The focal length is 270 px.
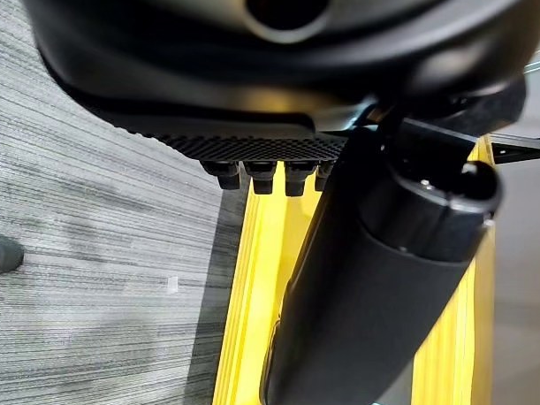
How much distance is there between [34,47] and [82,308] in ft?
1.563

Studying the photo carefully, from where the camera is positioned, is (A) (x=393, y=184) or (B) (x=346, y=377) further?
(B) (x=346, y=377)

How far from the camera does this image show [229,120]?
0.213 feet

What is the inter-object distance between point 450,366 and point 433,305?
0.340m

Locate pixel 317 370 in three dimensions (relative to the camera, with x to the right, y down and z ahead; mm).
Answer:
(14, 50, 77)

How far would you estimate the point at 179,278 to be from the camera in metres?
0.658

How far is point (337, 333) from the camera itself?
2.74 inches

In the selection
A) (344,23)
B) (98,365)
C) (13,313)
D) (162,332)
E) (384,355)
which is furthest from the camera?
(162,332)

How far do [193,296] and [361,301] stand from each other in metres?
0.689

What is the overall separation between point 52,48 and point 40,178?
569 millimetres

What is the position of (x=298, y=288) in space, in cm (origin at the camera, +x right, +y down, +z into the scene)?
(0.8, 2.5, 7.5)

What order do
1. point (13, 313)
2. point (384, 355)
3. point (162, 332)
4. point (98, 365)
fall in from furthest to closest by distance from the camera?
point (162, 332), point (98, 365), point (13, 313), point (384, 355)

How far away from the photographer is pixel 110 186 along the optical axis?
0.565 metres

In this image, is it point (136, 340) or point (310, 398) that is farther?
point (136, 340)

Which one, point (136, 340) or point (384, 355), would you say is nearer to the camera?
point (384, 355)

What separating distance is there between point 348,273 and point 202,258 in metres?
0.684

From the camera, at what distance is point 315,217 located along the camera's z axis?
0.244 ft

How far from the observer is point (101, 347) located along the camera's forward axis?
0.538m

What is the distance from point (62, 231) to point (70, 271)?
7.5 cm

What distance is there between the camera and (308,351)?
75 mm

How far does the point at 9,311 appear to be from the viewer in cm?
44.9

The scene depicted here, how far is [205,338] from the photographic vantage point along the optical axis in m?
0.700

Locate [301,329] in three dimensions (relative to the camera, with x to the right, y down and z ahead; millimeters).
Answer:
(9, 36, 74)
